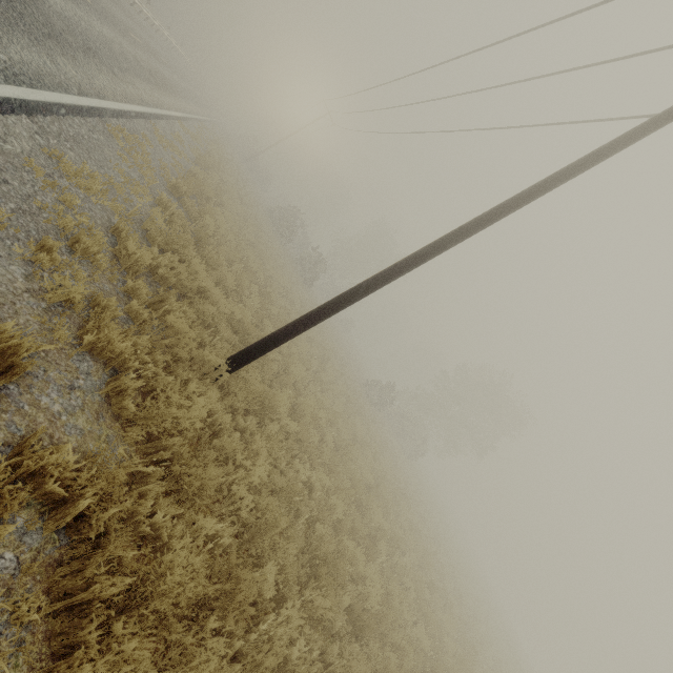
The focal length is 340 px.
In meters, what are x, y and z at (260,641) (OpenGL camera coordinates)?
(-0.87, -3.50, -3.85)

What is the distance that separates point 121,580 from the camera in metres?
2.63

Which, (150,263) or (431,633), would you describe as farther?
(431,633)

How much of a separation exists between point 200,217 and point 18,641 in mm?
10414

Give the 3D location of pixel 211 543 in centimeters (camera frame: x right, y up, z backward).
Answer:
(-159, -264, -429)

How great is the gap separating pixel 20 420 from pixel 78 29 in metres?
11.8

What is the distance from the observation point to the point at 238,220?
16.6m

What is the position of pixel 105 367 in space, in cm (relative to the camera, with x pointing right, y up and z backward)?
(-274, -37, -400)

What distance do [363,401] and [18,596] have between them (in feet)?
76.2

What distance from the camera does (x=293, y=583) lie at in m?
5.09

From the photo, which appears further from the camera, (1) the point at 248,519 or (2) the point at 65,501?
(1) the point at 248,519

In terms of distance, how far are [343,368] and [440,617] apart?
48.1 feet

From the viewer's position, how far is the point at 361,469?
41.5 ft

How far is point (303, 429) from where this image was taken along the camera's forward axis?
828 centimetres

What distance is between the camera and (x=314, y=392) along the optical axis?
1278 cm

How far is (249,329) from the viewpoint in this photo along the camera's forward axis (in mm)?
8539

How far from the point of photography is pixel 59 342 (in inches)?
141

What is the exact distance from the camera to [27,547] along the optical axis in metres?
2.43

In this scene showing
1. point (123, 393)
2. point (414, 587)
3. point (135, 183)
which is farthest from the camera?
point (414, 587)

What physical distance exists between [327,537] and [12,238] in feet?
20.9

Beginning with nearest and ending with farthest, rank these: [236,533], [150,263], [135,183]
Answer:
[236,533], [150,263], [135,183]

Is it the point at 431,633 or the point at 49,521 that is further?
the point at 431,633
